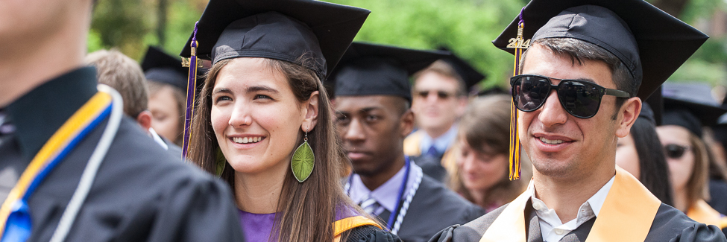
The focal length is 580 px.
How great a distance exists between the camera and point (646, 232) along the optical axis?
7.07 ft

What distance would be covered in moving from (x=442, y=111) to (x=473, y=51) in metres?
9.18

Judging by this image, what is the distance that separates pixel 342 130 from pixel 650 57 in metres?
2.13

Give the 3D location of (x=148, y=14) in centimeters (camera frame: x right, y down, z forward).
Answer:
(-519, -258, 1398)

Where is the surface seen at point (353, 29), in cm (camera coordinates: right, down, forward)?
(-5, -45, 286)

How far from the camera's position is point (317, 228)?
248cm

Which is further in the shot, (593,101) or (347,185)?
(347,185)

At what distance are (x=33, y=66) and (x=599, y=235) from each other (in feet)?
6.30

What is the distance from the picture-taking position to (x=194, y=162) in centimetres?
266

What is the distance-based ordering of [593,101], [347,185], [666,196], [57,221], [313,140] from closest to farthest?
[57,221] < [593,101] < [313,140] < [666,196] < [347,185]

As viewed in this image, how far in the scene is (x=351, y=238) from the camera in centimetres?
248

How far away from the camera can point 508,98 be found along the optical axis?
5133mm

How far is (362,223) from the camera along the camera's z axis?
2535mm

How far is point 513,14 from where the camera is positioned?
2248cm

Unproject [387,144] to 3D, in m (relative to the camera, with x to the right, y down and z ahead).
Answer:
(0.16, 0.16, 4.00)

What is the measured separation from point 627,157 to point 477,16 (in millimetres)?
13305

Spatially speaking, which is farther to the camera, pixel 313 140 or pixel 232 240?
pixel 313 140

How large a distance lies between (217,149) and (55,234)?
1.77 metres

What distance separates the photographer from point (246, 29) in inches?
103

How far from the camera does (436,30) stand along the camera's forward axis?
14836mm

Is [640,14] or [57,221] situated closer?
[57,221]

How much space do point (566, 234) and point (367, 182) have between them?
1998mm

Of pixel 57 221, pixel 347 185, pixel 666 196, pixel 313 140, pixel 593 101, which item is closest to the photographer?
pixel 57 221
